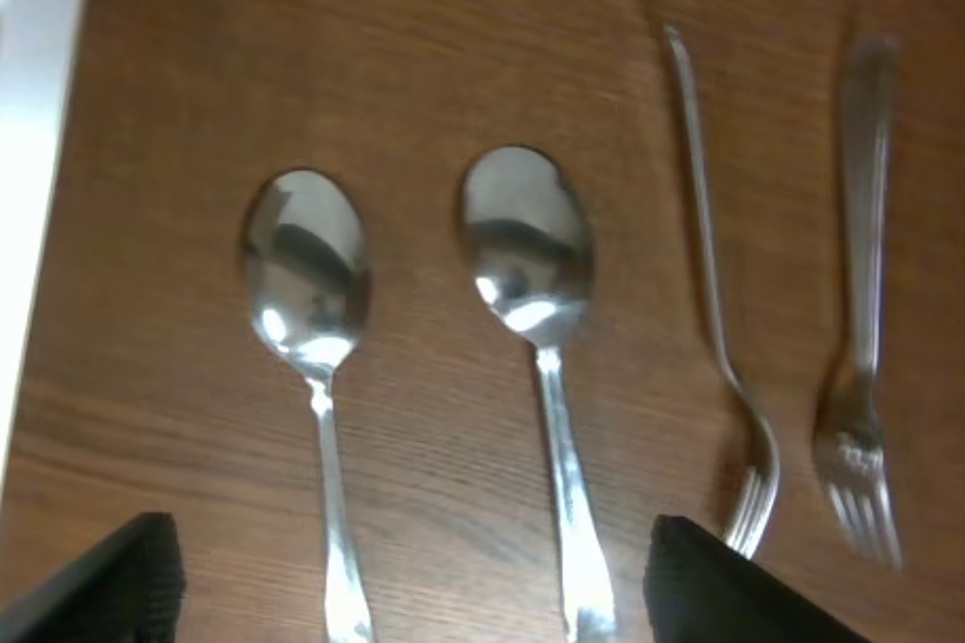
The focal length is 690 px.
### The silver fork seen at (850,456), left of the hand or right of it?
right

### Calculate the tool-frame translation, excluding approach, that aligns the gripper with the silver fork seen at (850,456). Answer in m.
0.168 to the right and 0.092 down

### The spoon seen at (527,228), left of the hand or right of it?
right

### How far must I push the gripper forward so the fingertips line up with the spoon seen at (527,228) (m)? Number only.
0.155

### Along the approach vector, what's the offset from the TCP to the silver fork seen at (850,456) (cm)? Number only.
14.0

